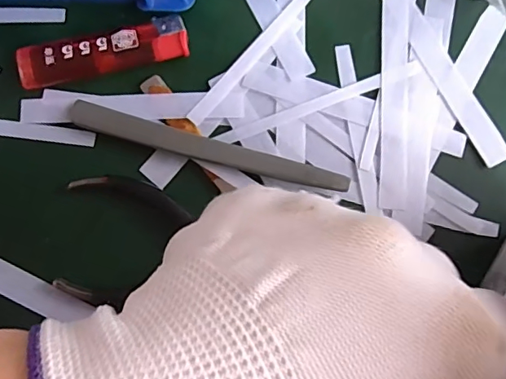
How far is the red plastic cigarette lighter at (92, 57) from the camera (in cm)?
25.0
